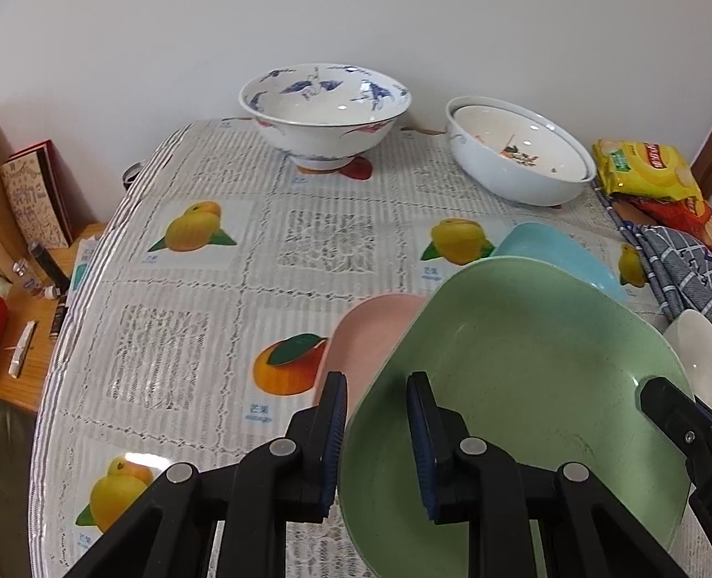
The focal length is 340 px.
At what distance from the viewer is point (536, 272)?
0.448 ft

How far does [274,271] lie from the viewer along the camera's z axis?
0.268m

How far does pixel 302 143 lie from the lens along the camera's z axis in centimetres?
29.1

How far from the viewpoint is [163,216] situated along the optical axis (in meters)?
0.297

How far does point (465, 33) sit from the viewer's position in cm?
33.4

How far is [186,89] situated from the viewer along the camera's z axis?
0.381m

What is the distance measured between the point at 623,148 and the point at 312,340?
50.8 cm

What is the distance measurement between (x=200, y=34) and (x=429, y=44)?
301 millimetres

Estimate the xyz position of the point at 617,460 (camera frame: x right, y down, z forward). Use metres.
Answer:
(0.117, 0.078, 0.106)

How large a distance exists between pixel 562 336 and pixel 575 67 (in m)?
0.463

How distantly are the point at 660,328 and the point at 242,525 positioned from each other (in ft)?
1.382

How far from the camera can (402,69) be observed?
14.99 inches

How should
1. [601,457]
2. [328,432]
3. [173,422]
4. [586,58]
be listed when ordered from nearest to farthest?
[328,432], [601,457], [173,422], [586,58]

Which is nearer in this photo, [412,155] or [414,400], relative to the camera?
[414,400]

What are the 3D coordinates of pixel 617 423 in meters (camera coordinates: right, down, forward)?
(0.120, 0.062, 0.115)

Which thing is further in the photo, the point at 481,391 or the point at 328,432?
the point at 481,391

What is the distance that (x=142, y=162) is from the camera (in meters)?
0.401

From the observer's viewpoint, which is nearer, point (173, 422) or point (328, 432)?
point (328, 432)

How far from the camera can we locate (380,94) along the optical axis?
1.169 ft

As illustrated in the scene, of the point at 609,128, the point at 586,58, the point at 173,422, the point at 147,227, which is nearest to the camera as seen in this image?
the point at 173,422

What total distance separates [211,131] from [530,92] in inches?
17.80

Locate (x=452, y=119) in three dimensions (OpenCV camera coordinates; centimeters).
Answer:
(10.1, -18.2, 32.3)

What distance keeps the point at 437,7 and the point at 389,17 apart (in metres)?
0.062
